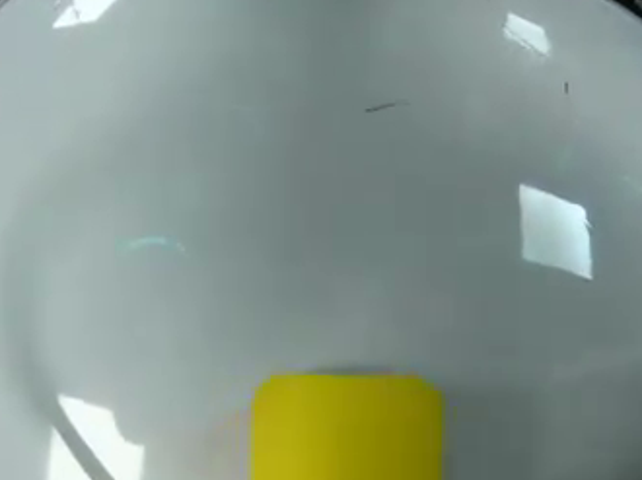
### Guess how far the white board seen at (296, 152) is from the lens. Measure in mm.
163 millimetres

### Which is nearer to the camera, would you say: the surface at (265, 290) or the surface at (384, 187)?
the surface at (265, 290)

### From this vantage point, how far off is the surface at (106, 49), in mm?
192 millimetres

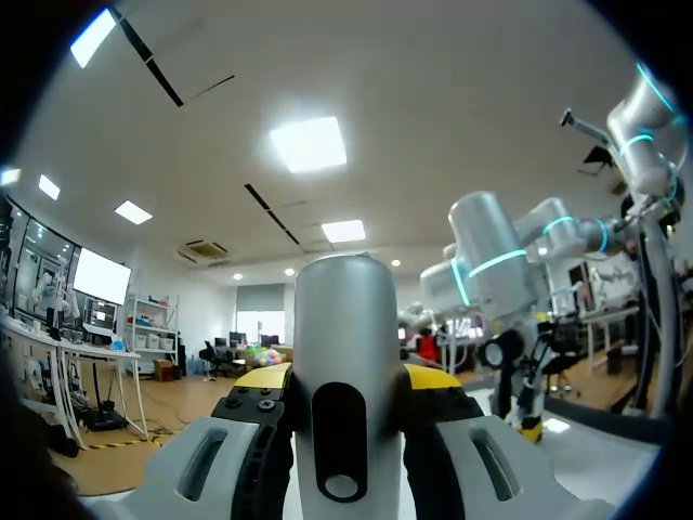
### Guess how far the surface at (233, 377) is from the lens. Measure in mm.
4482 millimetres

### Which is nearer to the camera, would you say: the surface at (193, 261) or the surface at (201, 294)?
the surface at (193, 261)

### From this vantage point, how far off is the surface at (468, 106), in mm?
1455 millimetres

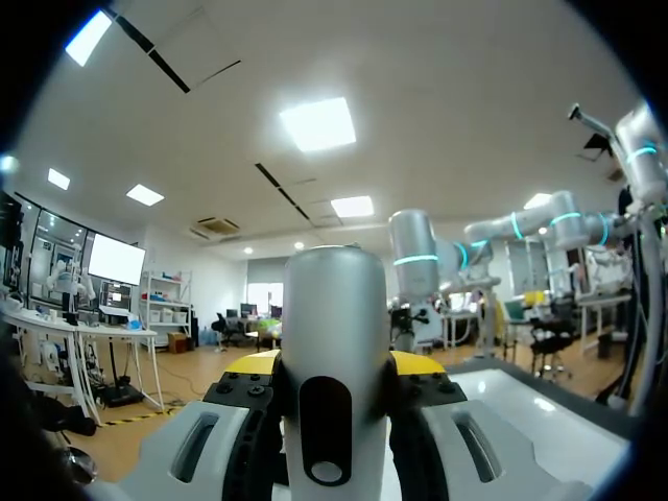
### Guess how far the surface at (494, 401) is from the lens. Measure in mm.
338 millimetres

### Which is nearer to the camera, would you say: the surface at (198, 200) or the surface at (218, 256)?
the surface at (198, 200)

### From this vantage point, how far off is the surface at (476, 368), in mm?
619 millimetres

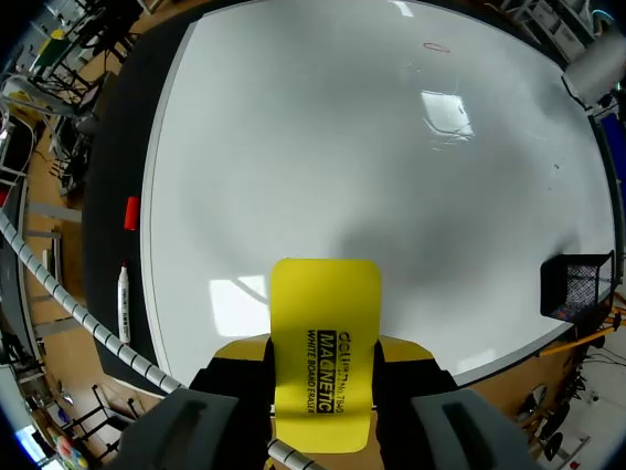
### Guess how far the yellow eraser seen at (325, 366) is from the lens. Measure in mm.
87 millimetres

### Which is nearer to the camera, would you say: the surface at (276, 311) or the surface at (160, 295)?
the surface at (276, 311)

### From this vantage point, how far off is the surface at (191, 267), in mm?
204 millimetres

